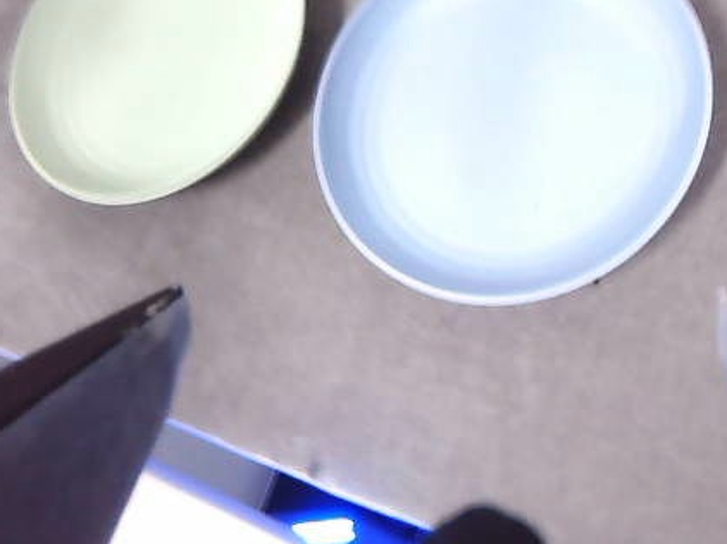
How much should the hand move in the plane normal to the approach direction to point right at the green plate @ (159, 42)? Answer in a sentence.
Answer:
Move the gripper 19.3 cm left and 3.5 cm down.
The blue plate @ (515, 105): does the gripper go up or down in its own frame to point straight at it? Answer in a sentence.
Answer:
For pointing at the blue plate @ (515, 105), the required vertical shift in the gripper frame is down.
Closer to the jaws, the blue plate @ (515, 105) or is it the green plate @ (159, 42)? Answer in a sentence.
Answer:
Closest is the blue plate.
